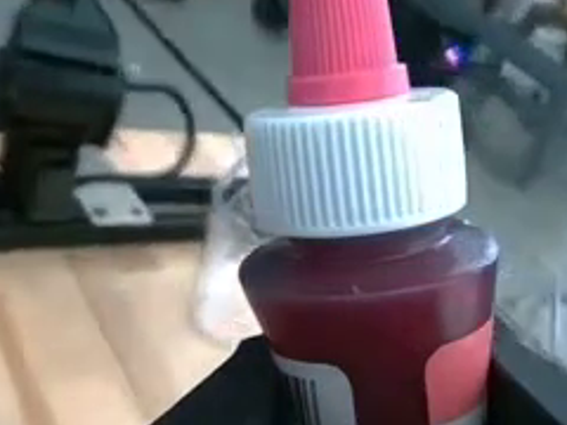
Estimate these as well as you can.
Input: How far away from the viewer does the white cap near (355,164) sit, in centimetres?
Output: 8.7 cm.
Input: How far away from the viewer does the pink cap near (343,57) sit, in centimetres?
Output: 8.9 cm.
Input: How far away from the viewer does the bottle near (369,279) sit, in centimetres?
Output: 8.8 cm.
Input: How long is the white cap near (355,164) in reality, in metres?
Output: 0.026 m.
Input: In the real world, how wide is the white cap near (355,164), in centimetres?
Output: 1.5 cm.
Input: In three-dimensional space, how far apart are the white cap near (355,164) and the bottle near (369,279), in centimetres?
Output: 1.3 cm.
